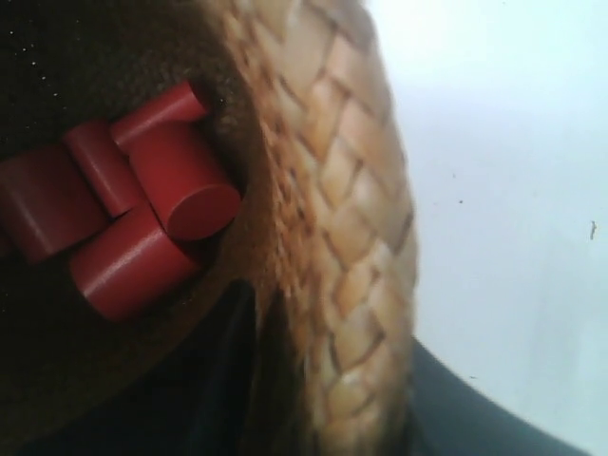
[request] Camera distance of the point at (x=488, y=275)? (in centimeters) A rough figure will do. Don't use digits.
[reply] Thirty-two centimetres.
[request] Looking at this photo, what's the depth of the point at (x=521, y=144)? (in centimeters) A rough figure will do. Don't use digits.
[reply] Thirty-two centimetres.
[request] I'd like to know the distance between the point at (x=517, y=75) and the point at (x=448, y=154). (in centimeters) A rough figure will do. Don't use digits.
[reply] Seven centimetres.
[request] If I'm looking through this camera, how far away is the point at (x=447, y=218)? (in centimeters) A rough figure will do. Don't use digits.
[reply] Thirty-one centimetres.
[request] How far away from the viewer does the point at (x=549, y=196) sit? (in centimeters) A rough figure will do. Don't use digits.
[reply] Thirty-two centimetres.
